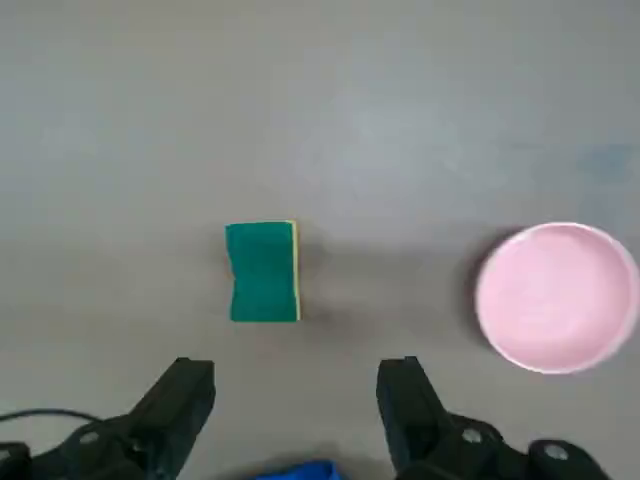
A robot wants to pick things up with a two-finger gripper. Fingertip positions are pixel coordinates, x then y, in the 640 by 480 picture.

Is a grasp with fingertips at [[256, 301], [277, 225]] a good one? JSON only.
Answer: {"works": false, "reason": "too_narrow"}

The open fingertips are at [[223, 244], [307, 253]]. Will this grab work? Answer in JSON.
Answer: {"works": true}

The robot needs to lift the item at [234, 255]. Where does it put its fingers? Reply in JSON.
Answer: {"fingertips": [[226, 270], [309, 269]]}

